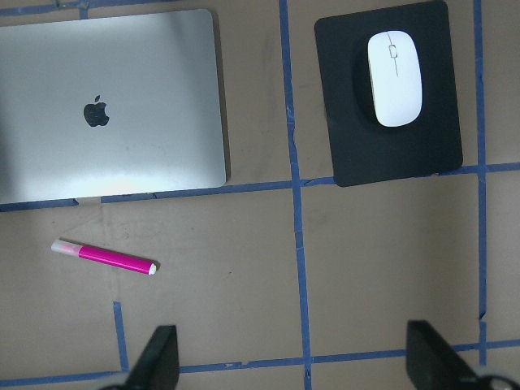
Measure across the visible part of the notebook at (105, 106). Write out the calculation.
Real size ~ 21.3 cm
Opposite edges: (98, 18), (113, 194)
Apparent size = sqrt((113 - 98)**2 + (194 - 18)**2) = 177 px
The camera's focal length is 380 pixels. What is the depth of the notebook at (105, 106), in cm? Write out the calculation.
Depth = focal length * real size / apparent size = 380 * 21.3 / 177 = 45.7 cm
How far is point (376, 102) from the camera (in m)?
0.449
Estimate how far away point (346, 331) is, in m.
0.506
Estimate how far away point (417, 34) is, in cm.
46.2
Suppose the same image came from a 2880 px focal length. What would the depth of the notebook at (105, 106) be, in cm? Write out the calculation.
Depth = focal length * real size / apparent size = 2880 * 21.3 / 177 = 346.6 cm
